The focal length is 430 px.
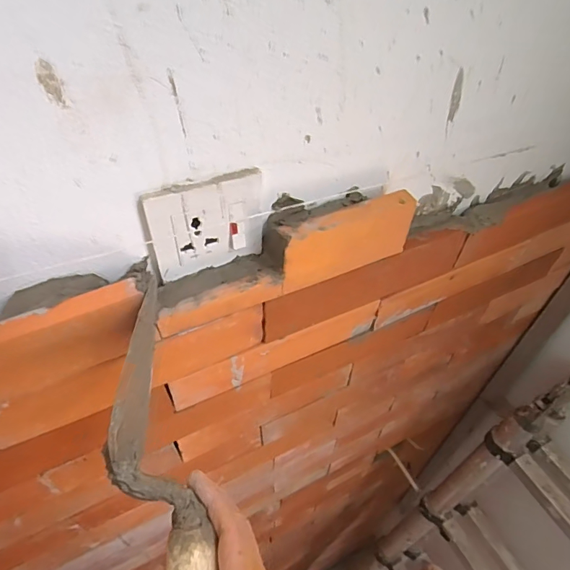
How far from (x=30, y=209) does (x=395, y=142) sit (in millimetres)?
271

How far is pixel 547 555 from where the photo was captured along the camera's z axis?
1.05 meters

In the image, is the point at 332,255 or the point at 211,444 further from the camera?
the point at 211,444

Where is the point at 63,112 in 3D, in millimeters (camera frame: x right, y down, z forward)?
(-119, -92, 229)

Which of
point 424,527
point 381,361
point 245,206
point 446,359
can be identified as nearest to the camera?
point 245,206

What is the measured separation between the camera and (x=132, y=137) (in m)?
0.26

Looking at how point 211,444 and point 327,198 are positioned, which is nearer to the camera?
point 327,198

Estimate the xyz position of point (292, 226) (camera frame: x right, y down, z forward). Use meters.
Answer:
(0.006, -0.046, 0.337)

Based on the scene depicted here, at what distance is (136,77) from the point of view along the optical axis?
0.23 meters

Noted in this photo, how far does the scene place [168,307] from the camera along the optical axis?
1.071 feet

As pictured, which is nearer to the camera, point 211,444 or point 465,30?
point 465,30

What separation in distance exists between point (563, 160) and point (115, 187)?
1.615 ft

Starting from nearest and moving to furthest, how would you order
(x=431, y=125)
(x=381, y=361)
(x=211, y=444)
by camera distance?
(x=431, y=125) < (x=211, y=444) < (x=381, y=361)

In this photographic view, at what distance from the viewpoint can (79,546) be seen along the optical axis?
1.794 ft

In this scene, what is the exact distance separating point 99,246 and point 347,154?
0.20 meters

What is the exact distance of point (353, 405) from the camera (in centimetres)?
66.1

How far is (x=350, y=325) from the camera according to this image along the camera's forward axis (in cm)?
46.9

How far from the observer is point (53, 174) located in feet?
0.82

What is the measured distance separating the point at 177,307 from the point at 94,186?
0.349 feet

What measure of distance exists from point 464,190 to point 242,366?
0.950ft

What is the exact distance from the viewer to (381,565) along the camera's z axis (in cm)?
121.0

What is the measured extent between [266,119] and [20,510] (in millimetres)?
437

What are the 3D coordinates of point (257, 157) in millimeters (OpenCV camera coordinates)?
(-19, -90, 304)
